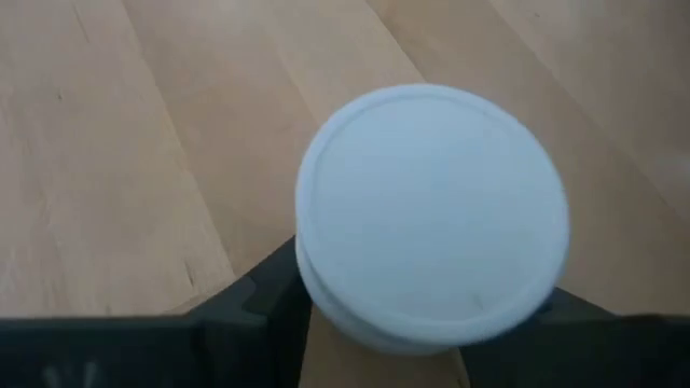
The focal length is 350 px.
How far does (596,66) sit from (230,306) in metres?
0.16

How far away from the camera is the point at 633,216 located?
11.8 cm

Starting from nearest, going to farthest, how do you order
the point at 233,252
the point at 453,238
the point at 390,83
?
the point at 453,238 → the point at 233,252 → the point at 390,83

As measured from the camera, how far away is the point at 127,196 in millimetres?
119

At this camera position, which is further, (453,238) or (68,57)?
(68,57)

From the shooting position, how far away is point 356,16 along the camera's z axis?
0.15m

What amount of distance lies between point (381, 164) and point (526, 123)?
9.5cm

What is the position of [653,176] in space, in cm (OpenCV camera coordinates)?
(11.0, -0.6, 12.3)

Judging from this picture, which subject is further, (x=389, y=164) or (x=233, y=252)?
(x=233, y=252)

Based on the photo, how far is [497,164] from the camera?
62 mm

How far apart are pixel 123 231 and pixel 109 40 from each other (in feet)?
0.28

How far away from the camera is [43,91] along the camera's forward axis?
13.4 cm

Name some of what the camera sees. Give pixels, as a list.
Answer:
- cap (325, 307)

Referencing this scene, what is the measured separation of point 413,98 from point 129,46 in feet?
0.44

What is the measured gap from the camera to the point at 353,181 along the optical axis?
60mm

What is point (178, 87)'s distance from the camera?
0.444ft

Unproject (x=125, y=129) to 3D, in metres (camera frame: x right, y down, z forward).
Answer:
(-0.081, -0.023, 0.128)

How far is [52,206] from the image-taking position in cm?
11.7
